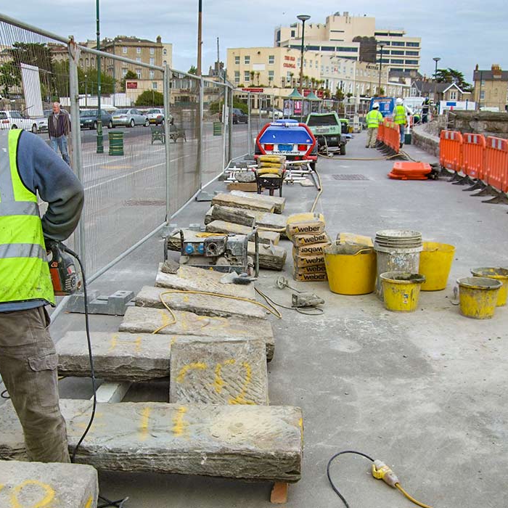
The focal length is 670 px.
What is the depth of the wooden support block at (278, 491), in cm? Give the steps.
Edges: (279, 482), (279, 504)
True size ≈ 11.8 cm
Size in the image = 504 − 482 = 22 px
Distance = focal length × true size / size in the image = 670 × 11.8 / 22 = 359.4 cm
